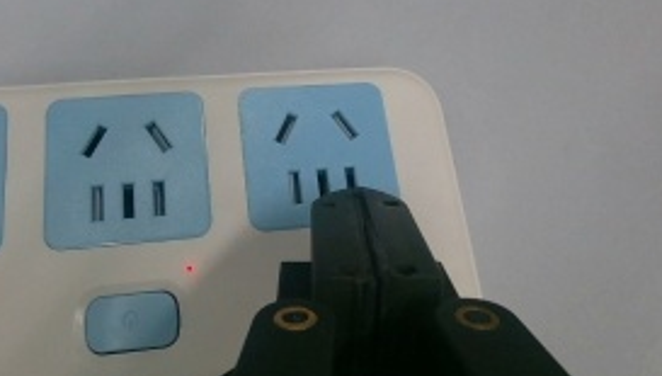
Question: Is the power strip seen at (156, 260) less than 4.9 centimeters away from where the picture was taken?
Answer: nope

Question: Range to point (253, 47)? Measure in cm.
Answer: 16.2 centimeters

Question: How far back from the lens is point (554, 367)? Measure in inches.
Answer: 2.5 inches

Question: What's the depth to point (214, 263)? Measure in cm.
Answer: 11.0 centimeters

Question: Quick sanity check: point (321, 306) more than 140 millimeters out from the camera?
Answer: nope

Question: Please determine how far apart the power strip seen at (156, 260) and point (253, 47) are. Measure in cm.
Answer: 8.1 centimeters

